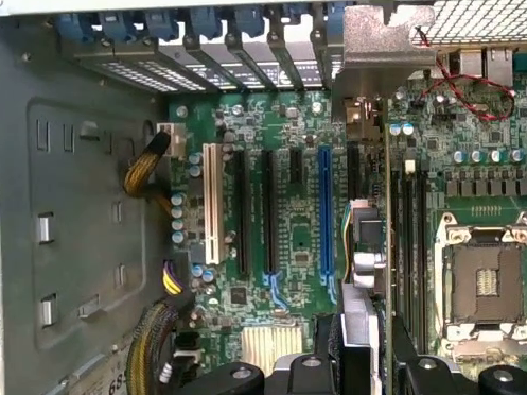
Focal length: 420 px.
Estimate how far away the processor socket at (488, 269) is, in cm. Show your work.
Real span ≈ 8.2 cm
Opposite edges: (488, 226), (488, 342)
Span in the image = 342 − 226 = 116 px
Depth = focal length × real span / span in the image = 420 × 8.2 / 116 = 29.7 cm
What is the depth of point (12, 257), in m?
0.172
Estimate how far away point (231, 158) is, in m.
0.304
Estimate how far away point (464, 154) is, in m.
0.298
